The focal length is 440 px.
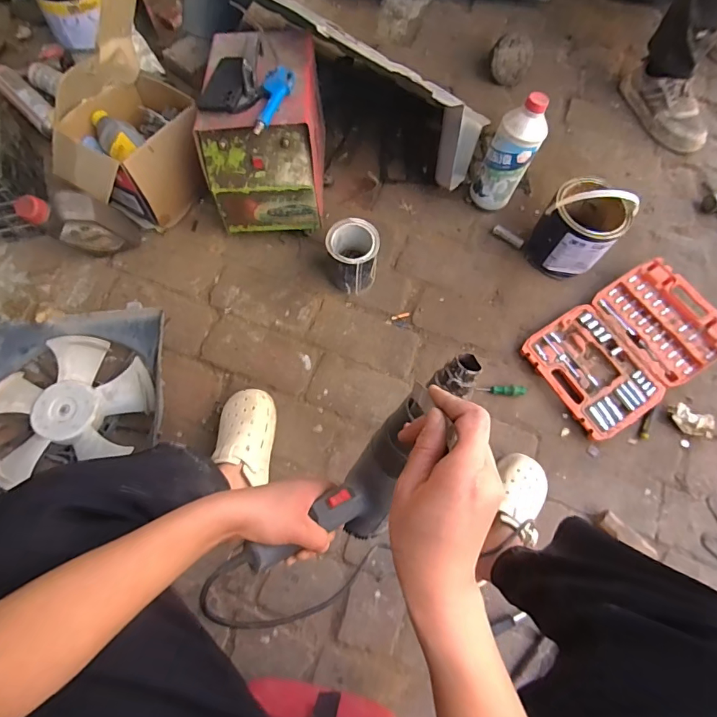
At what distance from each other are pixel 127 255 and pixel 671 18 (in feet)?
4.525

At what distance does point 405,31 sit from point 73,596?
5.037ft

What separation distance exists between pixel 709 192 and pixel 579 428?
2.406ft

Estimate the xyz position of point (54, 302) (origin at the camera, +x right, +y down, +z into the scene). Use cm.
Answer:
(-65.6, -12.0, 95.3)

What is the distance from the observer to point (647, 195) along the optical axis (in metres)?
1.095

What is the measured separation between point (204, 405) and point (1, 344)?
0.403 m

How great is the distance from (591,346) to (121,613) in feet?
3.041

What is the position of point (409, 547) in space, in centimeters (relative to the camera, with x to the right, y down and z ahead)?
(3.2, 12.1, 28.4)

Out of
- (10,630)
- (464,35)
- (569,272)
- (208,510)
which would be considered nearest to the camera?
(10,630)

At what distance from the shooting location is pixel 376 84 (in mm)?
1198

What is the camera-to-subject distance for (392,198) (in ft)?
3.518

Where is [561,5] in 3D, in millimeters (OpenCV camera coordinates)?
(627, -1090, 1363)

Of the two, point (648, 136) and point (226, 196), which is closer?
point (226, 196)

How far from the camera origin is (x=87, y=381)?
34.22 inches

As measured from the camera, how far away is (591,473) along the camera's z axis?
2.851 feet

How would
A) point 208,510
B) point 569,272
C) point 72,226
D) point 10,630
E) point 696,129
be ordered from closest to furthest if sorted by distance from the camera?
point 10,630
point 208,510
point 72,226
point 569,272
point 696,129

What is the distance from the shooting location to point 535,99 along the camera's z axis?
85.2 cm

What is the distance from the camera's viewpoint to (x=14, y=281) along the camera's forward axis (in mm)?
979

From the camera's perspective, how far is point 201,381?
0.902 metres

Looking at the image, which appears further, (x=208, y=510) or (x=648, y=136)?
(x=648, y=136)

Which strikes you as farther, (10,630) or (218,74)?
(218,74)

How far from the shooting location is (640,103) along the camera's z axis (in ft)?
3.849

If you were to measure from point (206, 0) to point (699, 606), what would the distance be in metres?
1.379
